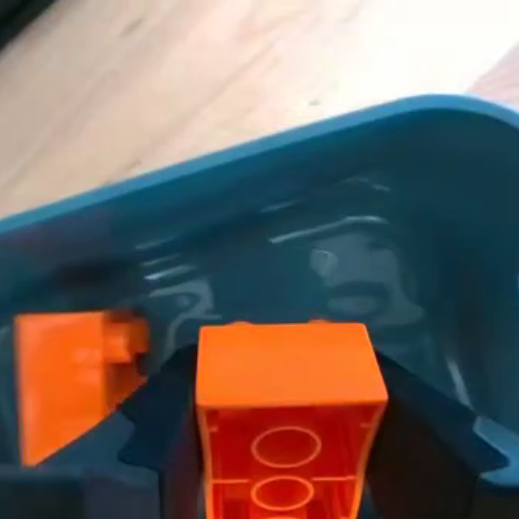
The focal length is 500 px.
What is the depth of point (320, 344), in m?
0.09
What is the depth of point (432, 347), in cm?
14.8
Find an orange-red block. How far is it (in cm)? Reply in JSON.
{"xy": [291, 390], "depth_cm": 7.9}
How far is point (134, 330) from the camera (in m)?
0.14
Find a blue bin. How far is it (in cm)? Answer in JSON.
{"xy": [375, 218], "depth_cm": 14.8}
